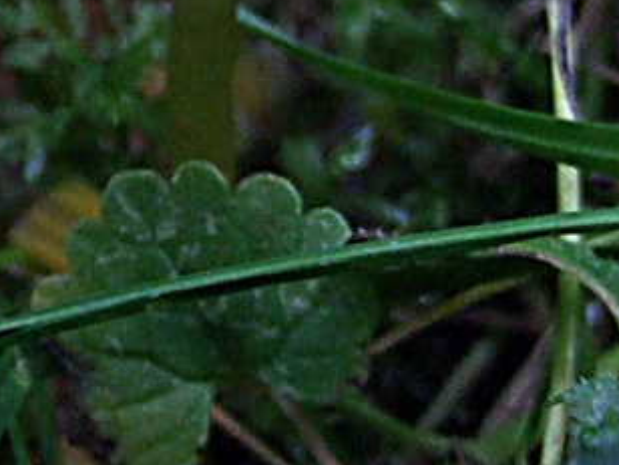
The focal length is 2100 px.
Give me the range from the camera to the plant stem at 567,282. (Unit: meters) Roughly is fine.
0.10 meters

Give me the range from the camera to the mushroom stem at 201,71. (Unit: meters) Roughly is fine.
0.11 meters

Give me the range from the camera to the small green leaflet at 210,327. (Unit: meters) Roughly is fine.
0.10 meters

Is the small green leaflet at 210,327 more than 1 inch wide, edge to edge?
nope

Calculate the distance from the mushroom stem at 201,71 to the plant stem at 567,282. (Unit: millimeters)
21 millimeters

